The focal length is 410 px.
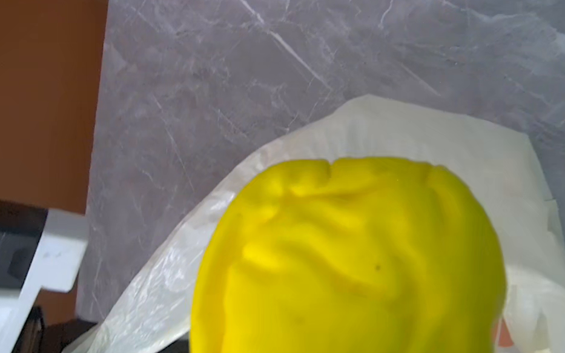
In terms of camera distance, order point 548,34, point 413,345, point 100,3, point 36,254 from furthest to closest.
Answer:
point 100,3 → point 548,34 → point 36,254 → point 413,345

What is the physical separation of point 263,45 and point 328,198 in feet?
1.535

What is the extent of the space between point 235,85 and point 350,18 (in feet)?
0.594

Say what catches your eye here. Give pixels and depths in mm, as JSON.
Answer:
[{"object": "yellow fruit", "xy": [347, 293], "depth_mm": 75}]

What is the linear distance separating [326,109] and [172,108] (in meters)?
0.279

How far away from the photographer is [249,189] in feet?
0.311

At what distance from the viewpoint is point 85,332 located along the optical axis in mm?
274

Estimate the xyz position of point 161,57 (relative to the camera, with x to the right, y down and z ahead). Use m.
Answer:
(-0.181, -0.176, 0.667)

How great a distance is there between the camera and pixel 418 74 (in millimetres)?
374

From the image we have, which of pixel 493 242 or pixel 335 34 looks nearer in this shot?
pixel 493 242

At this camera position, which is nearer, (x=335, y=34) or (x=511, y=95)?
(x=511, y=95)

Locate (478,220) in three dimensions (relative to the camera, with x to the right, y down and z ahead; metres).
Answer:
(0.040, 0.008, 0.078)

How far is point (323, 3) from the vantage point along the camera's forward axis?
0.464 m

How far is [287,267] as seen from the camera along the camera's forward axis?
0.080 m

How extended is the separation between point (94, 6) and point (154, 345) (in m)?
0.777

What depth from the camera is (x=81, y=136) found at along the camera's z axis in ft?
2.612

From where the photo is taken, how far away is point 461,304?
0.236 ft

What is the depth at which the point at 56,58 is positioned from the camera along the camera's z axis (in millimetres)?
785
